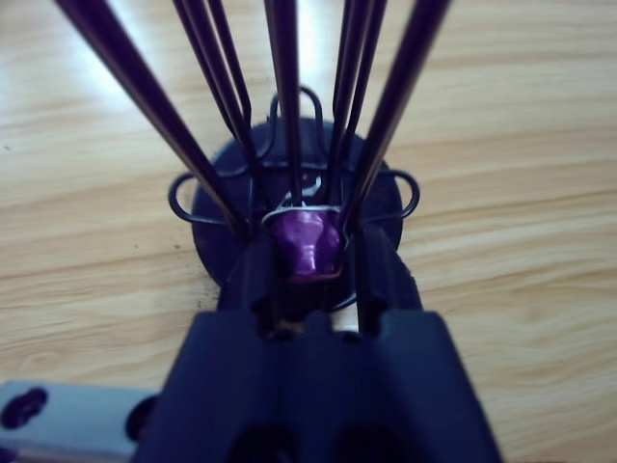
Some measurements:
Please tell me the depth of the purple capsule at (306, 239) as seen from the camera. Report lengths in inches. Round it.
Close to 4 in.
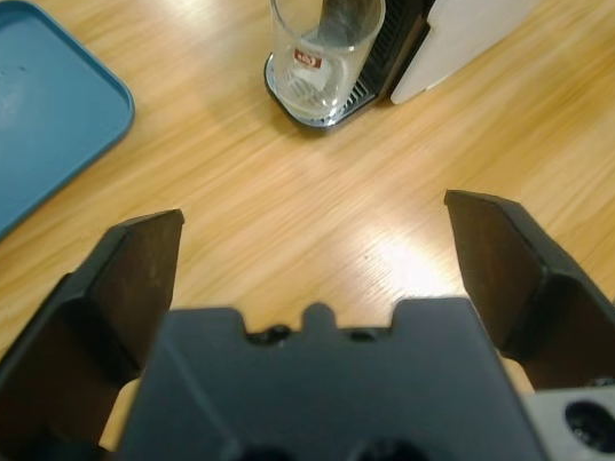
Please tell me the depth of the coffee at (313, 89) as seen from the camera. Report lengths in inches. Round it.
Close to 10 in.
